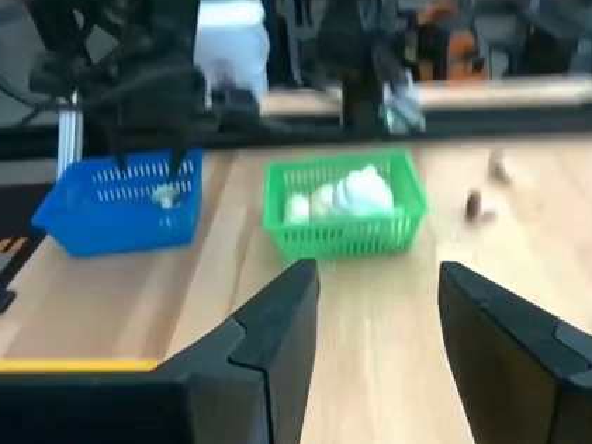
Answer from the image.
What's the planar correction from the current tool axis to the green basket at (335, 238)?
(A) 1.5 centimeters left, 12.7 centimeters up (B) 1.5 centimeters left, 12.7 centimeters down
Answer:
(B)
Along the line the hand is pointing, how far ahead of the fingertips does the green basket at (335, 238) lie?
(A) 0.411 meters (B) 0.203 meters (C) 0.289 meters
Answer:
(C)
